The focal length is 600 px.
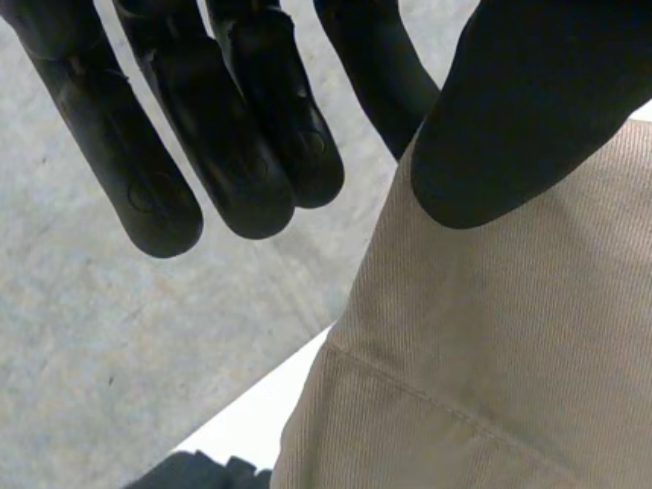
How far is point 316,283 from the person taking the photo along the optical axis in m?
0.692

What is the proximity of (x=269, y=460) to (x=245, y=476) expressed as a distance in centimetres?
9.1

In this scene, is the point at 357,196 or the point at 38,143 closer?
the point at 38,143

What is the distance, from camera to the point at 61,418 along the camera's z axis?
0.588 metres

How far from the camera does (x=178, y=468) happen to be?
410 millimetres

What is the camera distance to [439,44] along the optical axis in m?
0.742

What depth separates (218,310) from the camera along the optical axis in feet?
2.120

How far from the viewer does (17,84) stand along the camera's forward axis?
0.557 m

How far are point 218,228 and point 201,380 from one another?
165mm

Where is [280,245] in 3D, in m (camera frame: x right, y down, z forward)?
(-0.051, 0.001, 0.671)

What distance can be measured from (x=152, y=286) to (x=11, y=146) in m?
0.189

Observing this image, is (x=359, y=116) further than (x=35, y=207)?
Yes

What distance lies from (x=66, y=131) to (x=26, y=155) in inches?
1.69

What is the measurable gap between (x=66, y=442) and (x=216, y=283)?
0.709ft

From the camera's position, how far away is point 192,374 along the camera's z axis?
0.639m

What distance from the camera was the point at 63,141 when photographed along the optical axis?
57.5cm

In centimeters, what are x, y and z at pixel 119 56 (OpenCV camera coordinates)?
(-20.8, -18.9, 59.4)

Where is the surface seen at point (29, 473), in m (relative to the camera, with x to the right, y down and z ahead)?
(-0.289, 0.223, 0.580)

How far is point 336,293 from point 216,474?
326mm

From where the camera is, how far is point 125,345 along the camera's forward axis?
60.9cm
